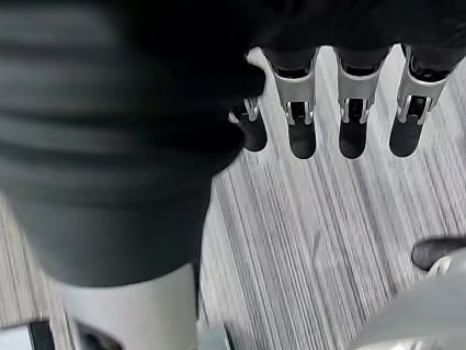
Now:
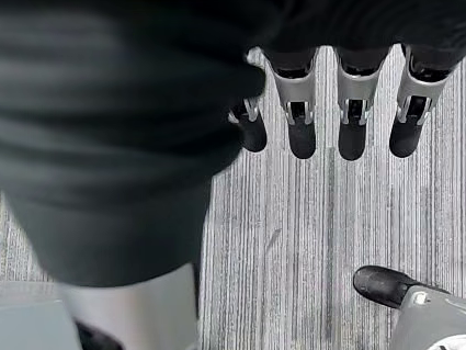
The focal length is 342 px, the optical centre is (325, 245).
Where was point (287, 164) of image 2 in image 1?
[308, 163]
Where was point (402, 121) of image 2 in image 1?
on the gripper
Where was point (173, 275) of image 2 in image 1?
on the gripper
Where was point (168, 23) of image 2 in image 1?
on the gripper
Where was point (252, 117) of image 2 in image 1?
on the gripper
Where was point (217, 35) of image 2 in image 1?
on the gripper
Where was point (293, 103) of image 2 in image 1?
on the gripper
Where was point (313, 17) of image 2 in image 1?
on the gripper
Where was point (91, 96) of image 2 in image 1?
on the gripper
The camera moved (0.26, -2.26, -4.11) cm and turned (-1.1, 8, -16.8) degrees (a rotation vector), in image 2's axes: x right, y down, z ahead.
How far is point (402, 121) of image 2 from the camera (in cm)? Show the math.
In image 1: it moves with the camera, so can't triangulate
Depth: about 15.4 cm
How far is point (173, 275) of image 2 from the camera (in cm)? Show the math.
In image 1: it moves with the camera, so can't triangulate
Depth: about 6.2 cm
